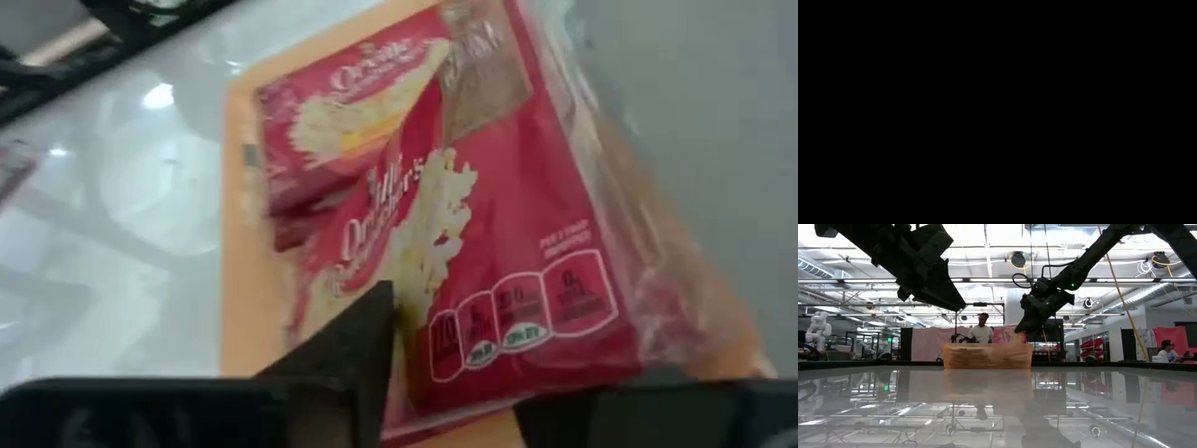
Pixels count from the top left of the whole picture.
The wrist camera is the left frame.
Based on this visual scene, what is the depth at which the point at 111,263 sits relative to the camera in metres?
0.34

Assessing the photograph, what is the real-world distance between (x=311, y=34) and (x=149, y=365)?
0.32 meters

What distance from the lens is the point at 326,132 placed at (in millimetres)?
216

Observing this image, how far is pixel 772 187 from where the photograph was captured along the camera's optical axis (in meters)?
0.19

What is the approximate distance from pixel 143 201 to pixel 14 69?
0.33 m

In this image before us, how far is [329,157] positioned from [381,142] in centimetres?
3.0

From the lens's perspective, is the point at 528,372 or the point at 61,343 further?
the point at 61,343

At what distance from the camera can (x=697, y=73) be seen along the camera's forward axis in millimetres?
232

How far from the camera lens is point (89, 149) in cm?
44.7

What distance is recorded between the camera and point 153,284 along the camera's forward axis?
12.16 inches

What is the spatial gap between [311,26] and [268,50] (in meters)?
0.05

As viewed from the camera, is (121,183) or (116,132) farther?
(116,132)

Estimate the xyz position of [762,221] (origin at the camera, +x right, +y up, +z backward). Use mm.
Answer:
(166, 2, -183)

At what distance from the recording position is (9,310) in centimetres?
35.8

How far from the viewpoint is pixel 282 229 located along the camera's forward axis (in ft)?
0.66

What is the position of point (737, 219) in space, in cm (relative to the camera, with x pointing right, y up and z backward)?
(15.8, 0.3, -18.8)

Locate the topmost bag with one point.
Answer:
(498, 251)

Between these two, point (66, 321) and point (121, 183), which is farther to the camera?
point (121, 183)
